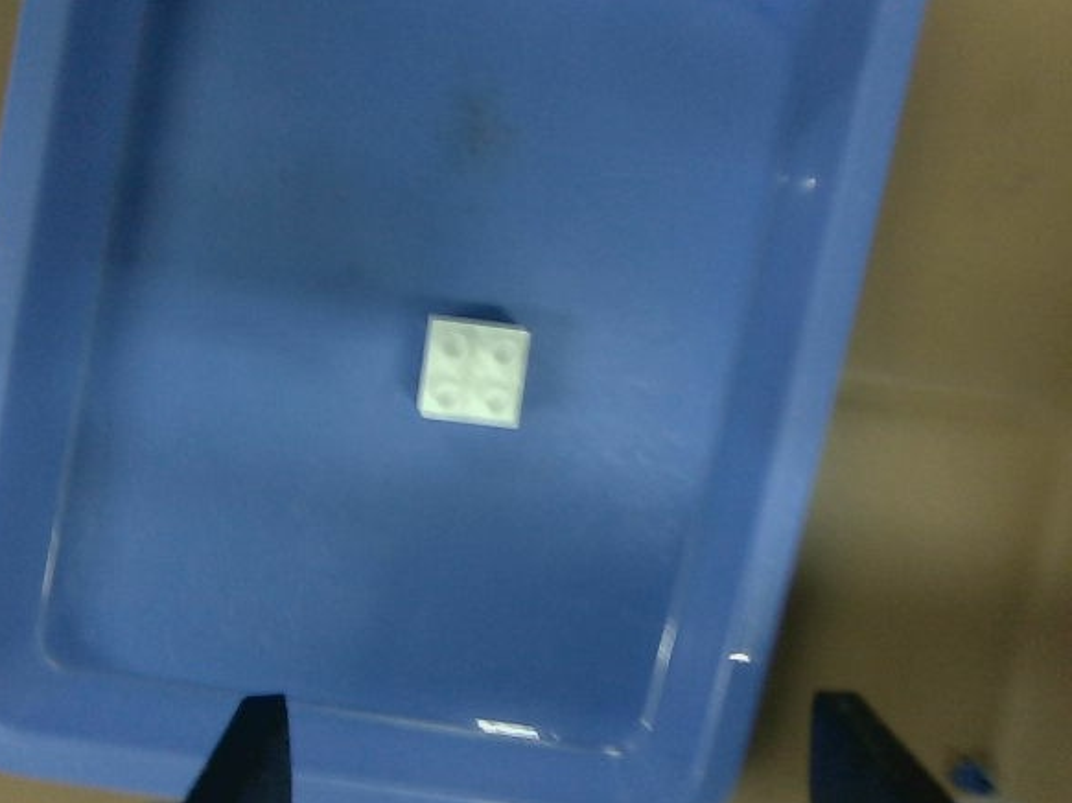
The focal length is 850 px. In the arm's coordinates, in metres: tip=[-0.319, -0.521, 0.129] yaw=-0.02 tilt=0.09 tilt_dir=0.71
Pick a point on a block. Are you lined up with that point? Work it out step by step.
Block: at (476, 358)
Where the gripper would land: (497, 540)
Gap right in the image ≈ -0.007 m
Gap up in the image ≈ 0.065 m
Image right, in the arm's axes = (cos(yaw), sin(yaw)) = (cos(-0.02), sin(-0.02)) = (1.000, -0.020)
Image up, in the arm's axes = (-sin(yaw), cos(yaw)) = (0.020, 1.000)
Move = gap right * image right + gap up * image up = -0.007 * (1.000, -0.020) + 0.065 * (0.020, 1.000) = (-0.006, 0.065) m
New position = tip + move = (-0.319, -0.521) + (-0.006, 0.065) = (-0.325, -0.456) m
Length of the move = sqrt((-0.006)^2 + 0.065^2) = 0.065 m
Lined up (within 0.02 m)? 0.065 >= 0.02, so no
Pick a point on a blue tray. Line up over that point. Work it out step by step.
Blue tray: at (275, 159)
Where the gripper would land: (497, 540)
Gap right in the image ≈ -0.073 m
Gap up in the image ≈ 0.133 m
Image right, in the arm's axes = (cos(yaw), sin(yaw)) = (cos(-0.02), sin(-0.02)) = (1.000, -0.020)
Image up, in the arm's axes = (-sin(yaw), cos(yaw)) = (0.020, 1.000)
Move = gap right * image right + gap up * image up = -0.073 * (1.000, -0.020) + 0.133 * (0.020, 1.000) = (-0.070, 0.134) m
New position = tip + move = (-0.319, -0.521) + (-0.070, 0.134) = (-0.389, -0.387) m
Length of the move = sqrt((-0.070)^2 + 0.134^2) = 0.151 m
Lined up before moving (within 0.02 m)? 0.151 >= 0.02, so no
